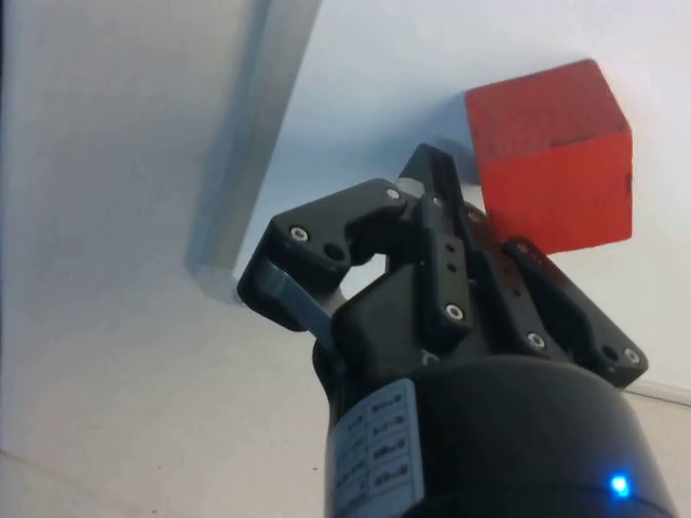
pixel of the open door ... can't see any open door
